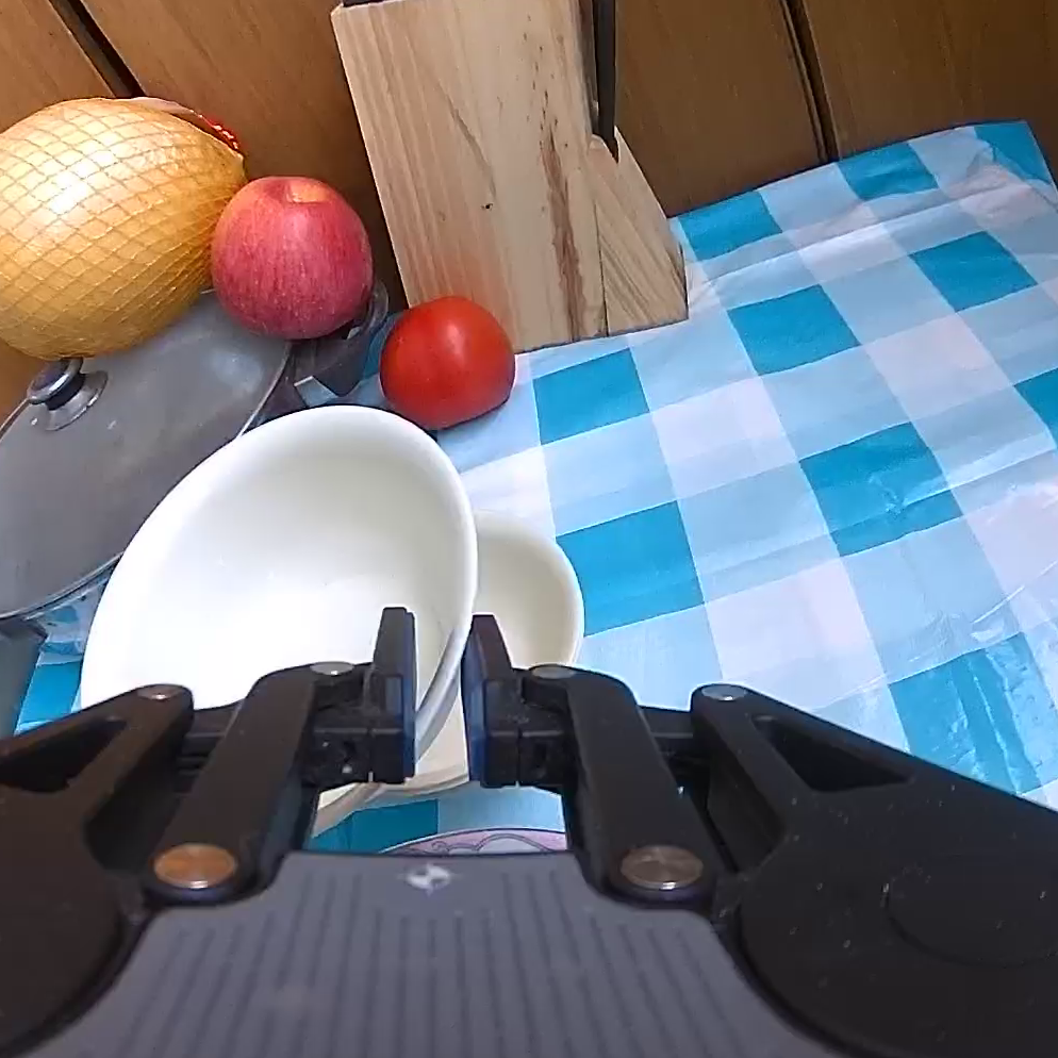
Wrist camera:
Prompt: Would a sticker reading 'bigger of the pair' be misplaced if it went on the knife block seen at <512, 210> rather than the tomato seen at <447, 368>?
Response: No

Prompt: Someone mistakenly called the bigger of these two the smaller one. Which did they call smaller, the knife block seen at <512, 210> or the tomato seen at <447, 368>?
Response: The knife block

